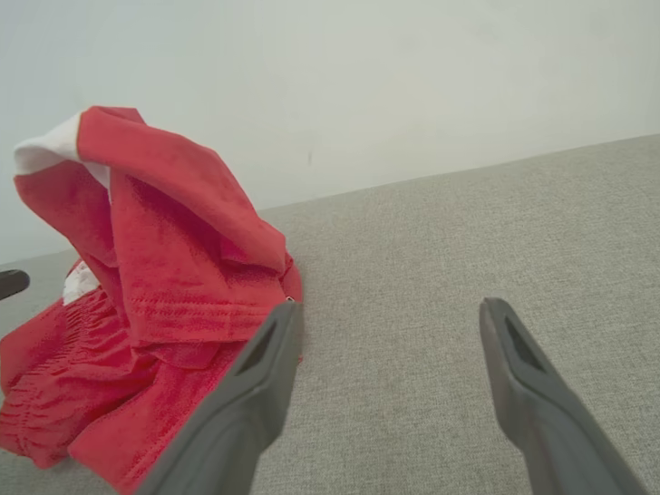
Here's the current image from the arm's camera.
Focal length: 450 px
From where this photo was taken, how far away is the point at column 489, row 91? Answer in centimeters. 56.4
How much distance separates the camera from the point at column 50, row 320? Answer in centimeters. 28.5
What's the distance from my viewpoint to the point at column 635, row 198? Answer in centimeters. 31.6
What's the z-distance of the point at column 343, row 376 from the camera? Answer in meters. 0.243
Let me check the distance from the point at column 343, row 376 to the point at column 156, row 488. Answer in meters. 0.187
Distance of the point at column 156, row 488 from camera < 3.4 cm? No.
